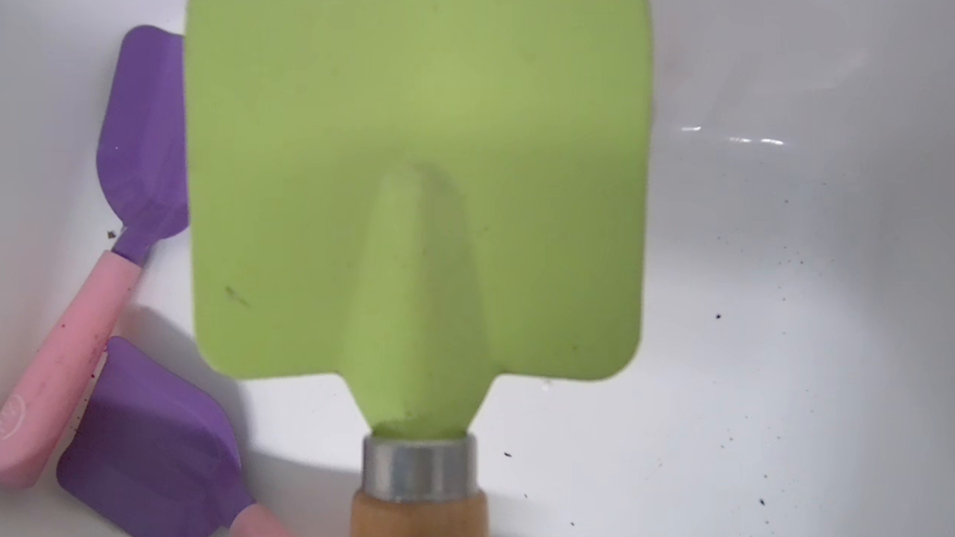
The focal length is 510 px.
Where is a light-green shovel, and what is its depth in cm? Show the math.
Position in the image: (416, 132)
Opposite edges: (195, 310), (639, 310)
Size in the image = 639 - 195 = 444 px
Physical size ≈ 7.3 cm
Depth = focal length · physical size / size in the image = 510 · 7.3 / 444 = 8.4 cm
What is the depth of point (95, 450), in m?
0.229
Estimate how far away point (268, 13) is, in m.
0.080
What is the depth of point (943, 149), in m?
0.150
